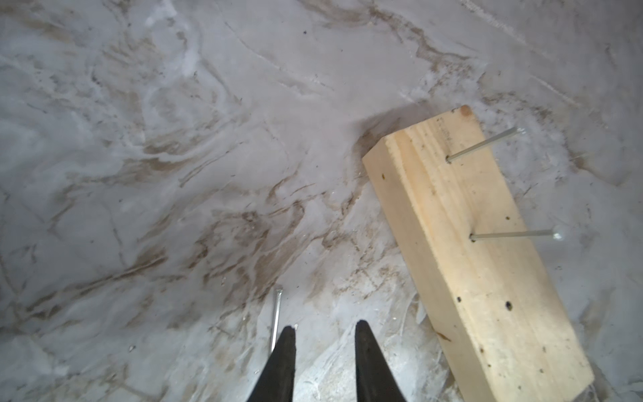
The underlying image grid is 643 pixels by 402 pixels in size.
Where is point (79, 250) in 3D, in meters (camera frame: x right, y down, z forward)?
(-0.148, 0.024, 0.140)

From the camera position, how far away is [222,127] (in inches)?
6.60

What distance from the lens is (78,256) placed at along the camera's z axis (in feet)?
0.459

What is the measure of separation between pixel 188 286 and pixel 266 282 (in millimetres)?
50

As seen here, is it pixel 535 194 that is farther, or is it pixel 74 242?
pixel 535 194

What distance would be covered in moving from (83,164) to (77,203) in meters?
0.024

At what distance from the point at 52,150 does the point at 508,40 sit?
40.2 cm

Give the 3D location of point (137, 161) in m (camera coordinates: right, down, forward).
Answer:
(-0.123, -0.030, 0.154)

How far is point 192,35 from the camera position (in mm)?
173

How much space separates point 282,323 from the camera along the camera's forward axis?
157 millimetres

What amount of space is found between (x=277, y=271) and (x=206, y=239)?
0.172 feet

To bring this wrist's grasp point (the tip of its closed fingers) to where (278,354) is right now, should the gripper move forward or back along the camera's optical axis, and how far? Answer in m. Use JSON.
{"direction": "back", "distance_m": 0.018}

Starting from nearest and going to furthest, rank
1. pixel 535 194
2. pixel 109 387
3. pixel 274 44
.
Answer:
pixel 109 387 → pixel 274 44 → pixel 535 194

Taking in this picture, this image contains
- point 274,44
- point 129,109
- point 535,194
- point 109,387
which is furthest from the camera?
point 535,194

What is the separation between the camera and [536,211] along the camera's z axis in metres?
0.212

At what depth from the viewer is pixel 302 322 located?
159 millimetres

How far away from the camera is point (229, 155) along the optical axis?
0.544ft

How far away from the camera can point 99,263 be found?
14.1 cm

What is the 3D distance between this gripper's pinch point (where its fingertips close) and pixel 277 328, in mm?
71

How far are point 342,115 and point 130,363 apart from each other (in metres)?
0.215

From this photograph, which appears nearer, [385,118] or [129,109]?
[129,109]

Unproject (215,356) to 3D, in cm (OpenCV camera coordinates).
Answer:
(-6.6, 8.9, 14.6)

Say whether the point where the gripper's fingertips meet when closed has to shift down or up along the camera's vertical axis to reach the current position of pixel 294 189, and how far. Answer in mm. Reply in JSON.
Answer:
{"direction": "up", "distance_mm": 64}

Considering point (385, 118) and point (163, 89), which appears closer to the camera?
point (163, 89)

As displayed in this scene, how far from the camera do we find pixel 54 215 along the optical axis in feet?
0.461

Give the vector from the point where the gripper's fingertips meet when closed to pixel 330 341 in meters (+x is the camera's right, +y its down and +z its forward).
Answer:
(0.009, 0.037, 0.066)

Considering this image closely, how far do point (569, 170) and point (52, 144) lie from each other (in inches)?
17.03
